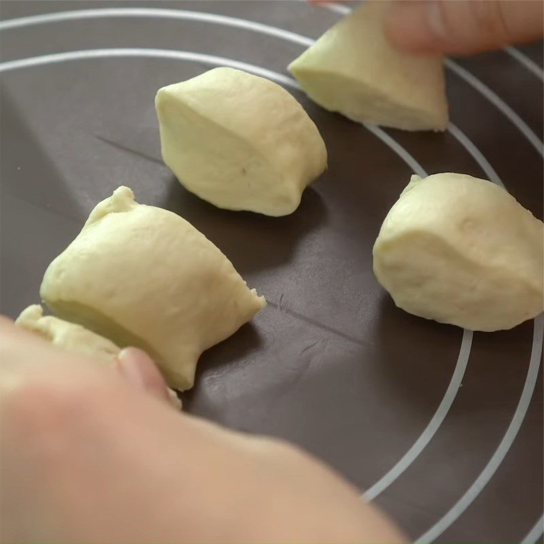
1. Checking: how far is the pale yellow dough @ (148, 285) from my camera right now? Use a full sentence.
The pale yellow dough @ (148, 285) appears at a camera distance of 307 millimetres.
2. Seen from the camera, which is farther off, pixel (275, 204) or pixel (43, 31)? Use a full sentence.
Out of pixel (275, 204) and pixel (43, 31), the one further from the camera is pixel (43, 31).
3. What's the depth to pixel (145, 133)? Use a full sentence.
Seen from the camera, pixel (145, 133) lies at a depth of 380 millimetres.
